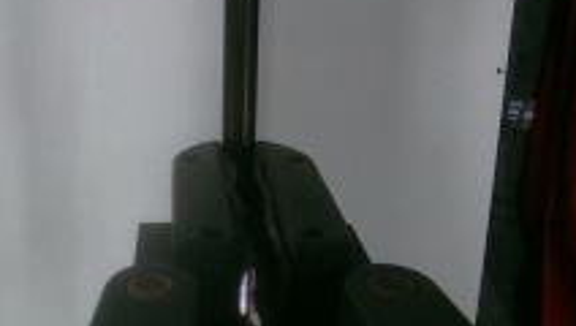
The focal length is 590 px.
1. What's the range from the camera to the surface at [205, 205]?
88 mm.
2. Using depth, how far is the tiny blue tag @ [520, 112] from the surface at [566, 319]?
88 mm.
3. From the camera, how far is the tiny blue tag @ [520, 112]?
277 mm.
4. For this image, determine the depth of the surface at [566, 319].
269 mm.
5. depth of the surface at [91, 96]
159 mm.
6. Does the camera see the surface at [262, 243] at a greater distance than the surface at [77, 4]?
Nope.
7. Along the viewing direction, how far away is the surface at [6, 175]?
152 mm.
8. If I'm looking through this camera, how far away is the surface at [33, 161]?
155 mm.
